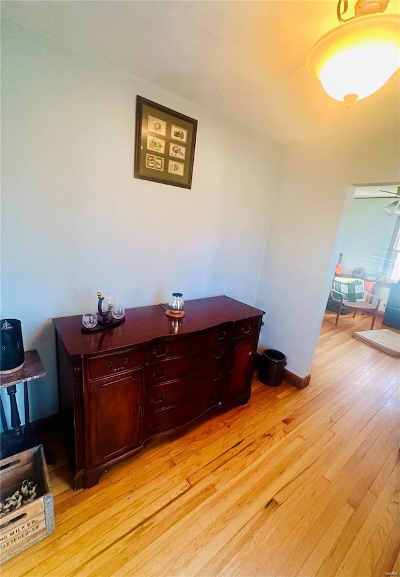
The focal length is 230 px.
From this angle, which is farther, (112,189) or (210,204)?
(210,204)

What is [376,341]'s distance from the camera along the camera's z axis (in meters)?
3.65

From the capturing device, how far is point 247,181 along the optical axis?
2182 mm

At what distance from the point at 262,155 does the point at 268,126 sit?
28 centimetres

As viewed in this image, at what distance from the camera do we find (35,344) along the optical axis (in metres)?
1.48

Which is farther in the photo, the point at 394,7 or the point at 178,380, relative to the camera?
the point at 178,380

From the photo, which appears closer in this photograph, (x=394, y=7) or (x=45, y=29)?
(x=394, y=7)

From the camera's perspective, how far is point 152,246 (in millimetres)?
1773

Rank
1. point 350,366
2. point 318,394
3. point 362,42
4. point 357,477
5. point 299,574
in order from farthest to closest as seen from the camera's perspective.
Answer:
point 350,366 > point 318,394 > point 357,477 > point 299,574 > point 362,42

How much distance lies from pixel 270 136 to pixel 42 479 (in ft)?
9.80

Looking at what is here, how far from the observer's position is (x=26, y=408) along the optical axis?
1328 millimetres

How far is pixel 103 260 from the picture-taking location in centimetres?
159

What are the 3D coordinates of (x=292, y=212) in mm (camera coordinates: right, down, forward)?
(933, -763, 2330)

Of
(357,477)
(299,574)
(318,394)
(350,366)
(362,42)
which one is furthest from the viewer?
(350,366)

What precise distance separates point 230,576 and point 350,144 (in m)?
2.85

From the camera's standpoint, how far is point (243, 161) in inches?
82.4

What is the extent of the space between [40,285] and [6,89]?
0.99 metres

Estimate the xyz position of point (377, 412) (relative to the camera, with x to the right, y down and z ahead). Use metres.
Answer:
(1.70, 1.19, 2.22)

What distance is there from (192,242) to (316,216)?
1203mm

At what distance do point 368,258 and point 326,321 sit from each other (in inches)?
63.8

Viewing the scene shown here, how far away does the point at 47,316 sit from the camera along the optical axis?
1477 millimetres

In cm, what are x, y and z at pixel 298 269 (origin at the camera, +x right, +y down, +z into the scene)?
(99, -19, 234)

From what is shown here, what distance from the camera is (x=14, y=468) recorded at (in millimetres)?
1226
